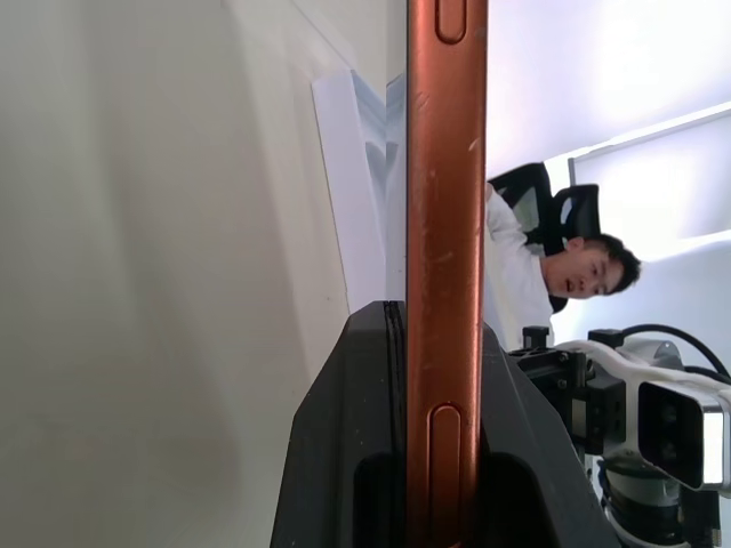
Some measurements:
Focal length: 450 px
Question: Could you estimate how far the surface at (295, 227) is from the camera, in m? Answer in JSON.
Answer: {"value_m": 0.178}

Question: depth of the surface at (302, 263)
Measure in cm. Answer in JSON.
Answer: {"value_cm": 17.6}

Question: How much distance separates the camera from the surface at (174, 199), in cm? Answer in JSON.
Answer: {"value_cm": 11.9}

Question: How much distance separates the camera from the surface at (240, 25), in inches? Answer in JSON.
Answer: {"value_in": 7.0}

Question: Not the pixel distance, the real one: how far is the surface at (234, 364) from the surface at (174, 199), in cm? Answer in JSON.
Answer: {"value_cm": 4.7}

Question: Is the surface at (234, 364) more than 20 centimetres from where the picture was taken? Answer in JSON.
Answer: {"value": false}

